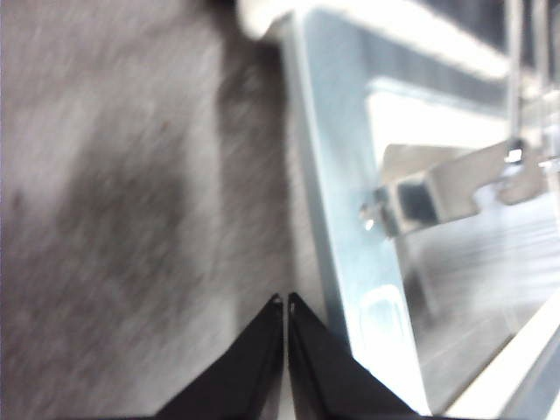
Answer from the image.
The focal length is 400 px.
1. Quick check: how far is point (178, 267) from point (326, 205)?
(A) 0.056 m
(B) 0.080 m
A
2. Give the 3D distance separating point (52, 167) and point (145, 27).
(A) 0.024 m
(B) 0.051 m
B
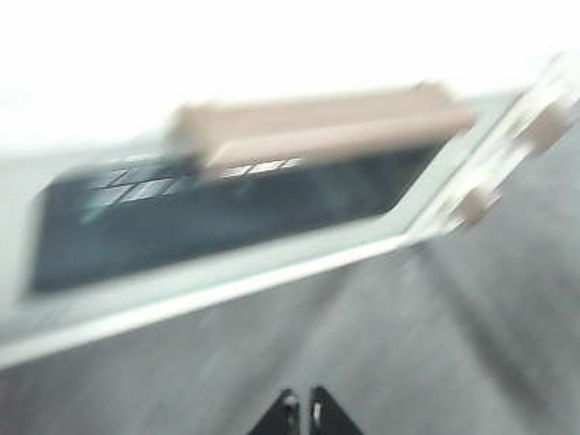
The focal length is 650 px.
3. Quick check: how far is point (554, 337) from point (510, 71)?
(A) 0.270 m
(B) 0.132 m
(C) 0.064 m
A
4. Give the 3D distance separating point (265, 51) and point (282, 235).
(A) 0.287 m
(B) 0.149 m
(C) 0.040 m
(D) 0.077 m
B
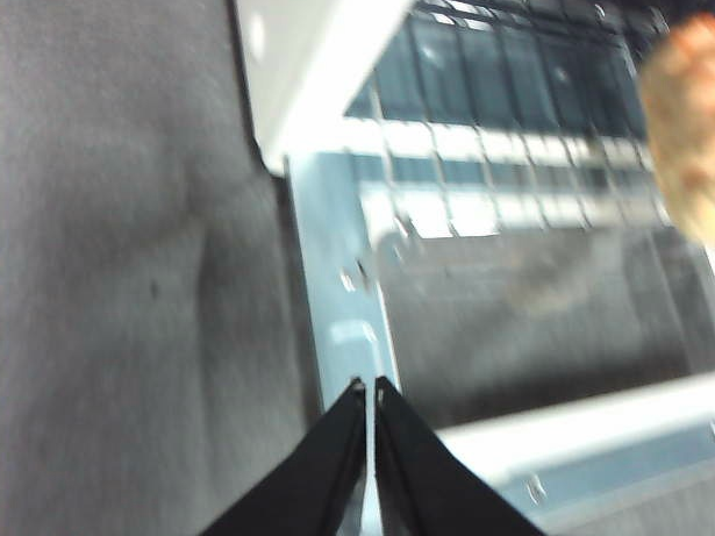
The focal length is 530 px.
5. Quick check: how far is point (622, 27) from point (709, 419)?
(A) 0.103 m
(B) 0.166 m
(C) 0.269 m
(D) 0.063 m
C
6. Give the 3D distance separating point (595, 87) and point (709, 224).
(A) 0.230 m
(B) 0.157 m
B
